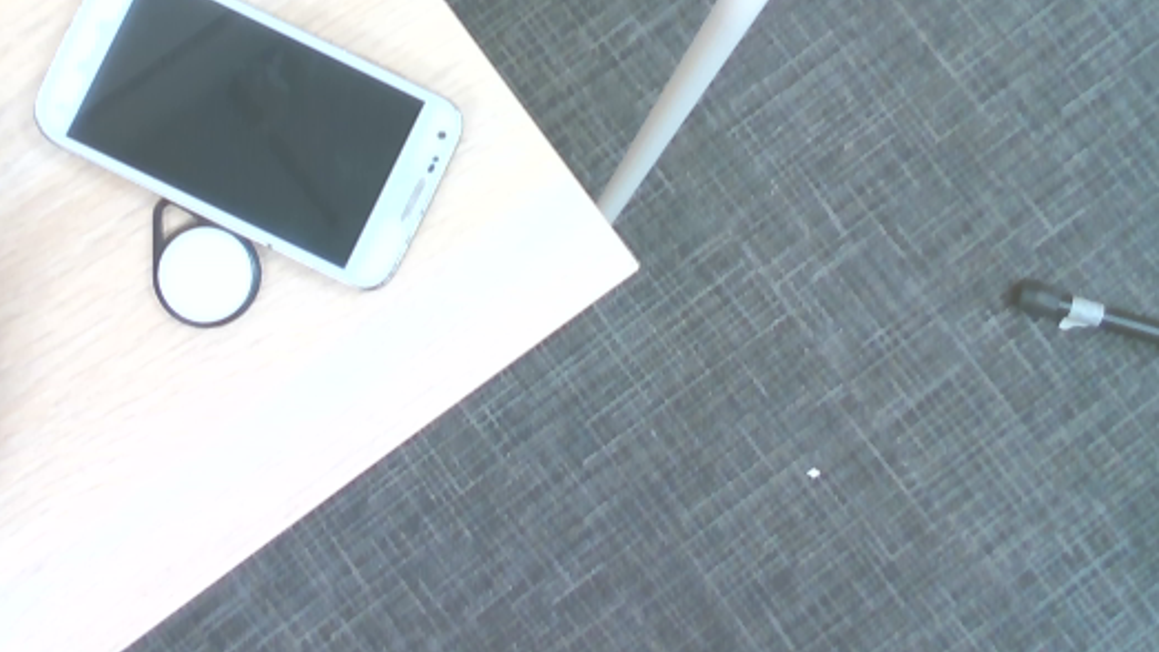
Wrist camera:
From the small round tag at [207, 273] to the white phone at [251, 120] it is 5.2 cm.
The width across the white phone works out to 6.7 cm.
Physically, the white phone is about 12.9 cm in length.
